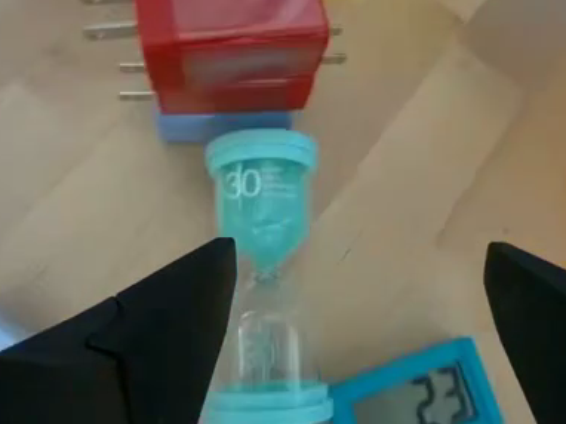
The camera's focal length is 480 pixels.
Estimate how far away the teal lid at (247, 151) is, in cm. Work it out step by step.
Real size ~ 3.9 cm
Edges: (206, 153), (315, 148)
Apparent size = sqrt((315 - 206)**2 + (153 - 148)**2) = 109 px
Distance from the camera = focal length * real size / apparent size = 480 * 3.9 / 109 = 17.2 cm
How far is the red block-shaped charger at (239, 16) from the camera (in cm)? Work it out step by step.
Real size ~ 5.5 cm
Edges: (139, 19), (325, 14)
Apparent size = sqrt((325 - 139)**2 + (19 - 14)**2) = 186 px
Distance from the camera = focal length * real size / apparent size = 480 * 5.5 / 186 = 14.2 cm
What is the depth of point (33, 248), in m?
0.184
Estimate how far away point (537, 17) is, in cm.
26.8
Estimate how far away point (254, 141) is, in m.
0.163
